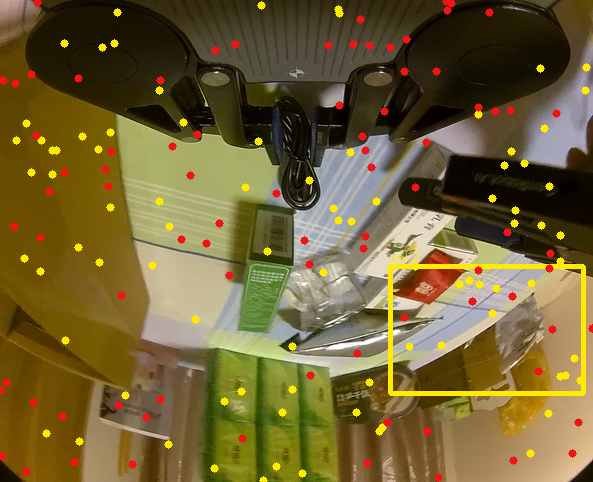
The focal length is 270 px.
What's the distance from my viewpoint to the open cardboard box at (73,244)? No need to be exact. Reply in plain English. Approximately 12 centimeters.
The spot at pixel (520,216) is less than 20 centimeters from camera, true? yes
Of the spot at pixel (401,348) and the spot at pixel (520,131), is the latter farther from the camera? no
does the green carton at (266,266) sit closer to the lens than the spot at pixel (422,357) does yes
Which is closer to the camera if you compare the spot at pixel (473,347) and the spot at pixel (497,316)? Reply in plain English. That would be the spot at pixel (497,316).
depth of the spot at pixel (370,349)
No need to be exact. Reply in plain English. 31 centimeters from the camera.
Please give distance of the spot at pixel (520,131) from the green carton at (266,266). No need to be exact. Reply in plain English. roughly 21 centimeters
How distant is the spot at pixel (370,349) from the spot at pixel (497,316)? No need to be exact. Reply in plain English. The distance is about 30 centimeters.
